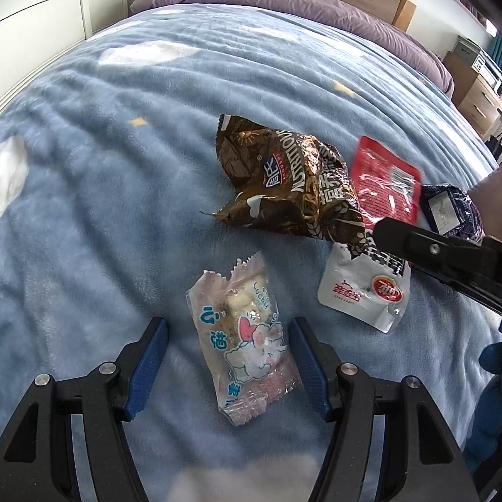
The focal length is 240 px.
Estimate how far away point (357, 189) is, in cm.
14.0
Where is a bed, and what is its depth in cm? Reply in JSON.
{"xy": [71, 193], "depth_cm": 12.6}
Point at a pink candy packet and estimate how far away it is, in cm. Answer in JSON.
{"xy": [245, 347], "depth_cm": 9.1}
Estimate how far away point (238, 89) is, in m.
0.168
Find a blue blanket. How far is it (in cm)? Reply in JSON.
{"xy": [71, 251], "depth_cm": 11.2}
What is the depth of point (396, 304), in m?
0.116
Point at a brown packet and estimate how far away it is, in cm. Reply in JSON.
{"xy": [287, 181], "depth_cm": 10.4}
